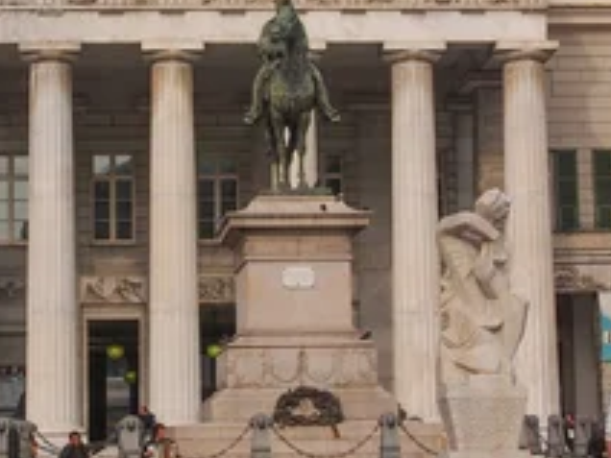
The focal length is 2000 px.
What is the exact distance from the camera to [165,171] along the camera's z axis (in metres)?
48.3

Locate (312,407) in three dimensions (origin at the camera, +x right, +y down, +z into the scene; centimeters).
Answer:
(11, 277, 3121)

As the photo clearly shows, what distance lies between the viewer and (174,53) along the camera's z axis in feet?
160

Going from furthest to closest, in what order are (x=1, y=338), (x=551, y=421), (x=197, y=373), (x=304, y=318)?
(x=1, y=338) → (x=197, y=373) → (x=551, y=421) → (x=304, y=318)

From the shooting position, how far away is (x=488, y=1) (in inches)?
1966

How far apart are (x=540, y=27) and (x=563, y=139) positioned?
9.09 meters

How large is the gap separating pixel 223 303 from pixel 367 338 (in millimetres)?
24819

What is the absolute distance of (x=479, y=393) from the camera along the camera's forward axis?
25.1 m

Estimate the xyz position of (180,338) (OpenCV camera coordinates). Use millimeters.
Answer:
(-2975, 2596, 47529)

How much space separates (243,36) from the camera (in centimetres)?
4916

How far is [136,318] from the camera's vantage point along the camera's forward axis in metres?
57.4

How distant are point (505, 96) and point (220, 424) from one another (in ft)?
68.9

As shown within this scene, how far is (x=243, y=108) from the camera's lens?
189 feet

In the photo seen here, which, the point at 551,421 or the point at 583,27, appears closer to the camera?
the point at 551,421

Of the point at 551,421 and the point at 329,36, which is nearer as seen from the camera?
the point at 551,421

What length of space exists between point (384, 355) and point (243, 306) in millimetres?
25023

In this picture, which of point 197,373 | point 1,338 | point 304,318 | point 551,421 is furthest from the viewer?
point 1,338

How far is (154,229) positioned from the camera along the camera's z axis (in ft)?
158

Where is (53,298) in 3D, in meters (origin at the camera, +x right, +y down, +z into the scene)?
(-6.02, 1.65, 47.73)

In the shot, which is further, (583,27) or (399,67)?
(583,27)

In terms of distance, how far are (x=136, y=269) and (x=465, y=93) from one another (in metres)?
10.6

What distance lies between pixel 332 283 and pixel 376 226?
83.8 feet

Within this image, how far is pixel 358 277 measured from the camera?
56.8 m
